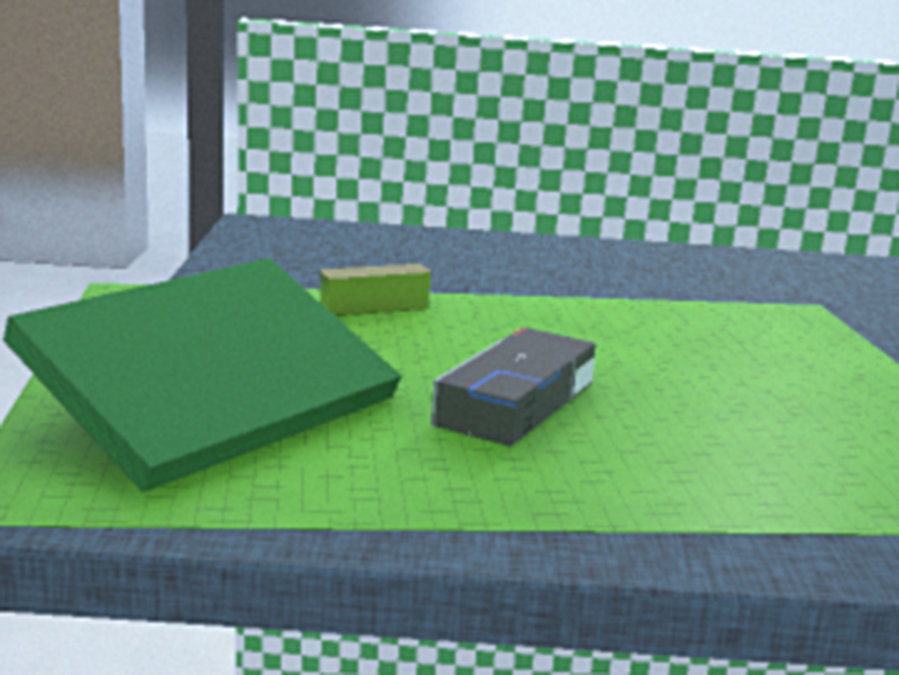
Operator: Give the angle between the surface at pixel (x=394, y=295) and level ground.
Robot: 90 deg.
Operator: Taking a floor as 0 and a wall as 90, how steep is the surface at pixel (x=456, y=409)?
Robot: 90 deg.
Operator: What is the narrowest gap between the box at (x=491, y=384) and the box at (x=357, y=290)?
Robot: 4.5 inches.
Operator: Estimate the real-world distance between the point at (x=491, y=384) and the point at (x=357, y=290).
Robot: 7.5 inches.
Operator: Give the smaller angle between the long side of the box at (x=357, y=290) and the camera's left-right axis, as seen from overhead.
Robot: 26 deg.
